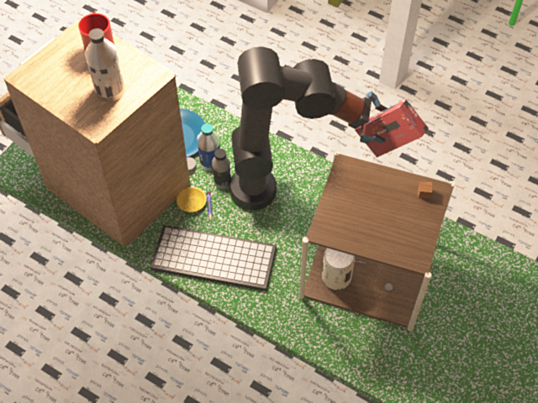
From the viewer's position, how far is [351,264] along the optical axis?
202.8 cm

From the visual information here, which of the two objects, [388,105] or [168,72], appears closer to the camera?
[168,72]

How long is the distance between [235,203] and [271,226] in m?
0.12

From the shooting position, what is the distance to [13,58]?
11.356 feet

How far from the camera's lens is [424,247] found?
73.53 inches

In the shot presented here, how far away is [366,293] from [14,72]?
988 millimetres

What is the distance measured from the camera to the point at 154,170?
2.08 m

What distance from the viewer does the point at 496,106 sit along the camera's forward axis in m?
3.32

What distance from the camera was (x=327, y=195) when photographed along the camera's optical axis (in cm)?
194.2

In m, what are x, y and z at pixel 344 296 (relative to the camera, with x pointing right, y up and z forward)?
(0.186, -0.236, 2.101)

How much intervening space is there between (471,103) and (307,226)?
1.38m

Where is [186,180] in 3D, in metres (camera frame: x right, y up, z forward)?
(-0.220, 0.057, 2.257)

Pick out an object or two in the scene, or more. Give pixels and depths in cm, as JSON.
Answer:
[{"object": "cube", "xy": [424, 190], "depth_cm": 191.7}, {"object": "bottle", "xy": [104, 67], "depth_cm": 178.6}]

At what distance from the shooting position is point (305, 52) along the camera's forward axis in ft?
11.41

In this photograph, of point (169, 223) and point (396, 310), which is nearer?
point (396, 310)

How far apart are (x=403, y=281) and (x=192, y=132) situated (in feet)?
2.39

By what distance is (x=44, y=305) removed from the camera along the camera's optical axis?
2.86 meters

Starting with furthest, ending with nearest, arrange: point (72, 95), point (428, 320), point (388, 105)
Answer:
point (388, 105), point (428, 320), point (72, 95)
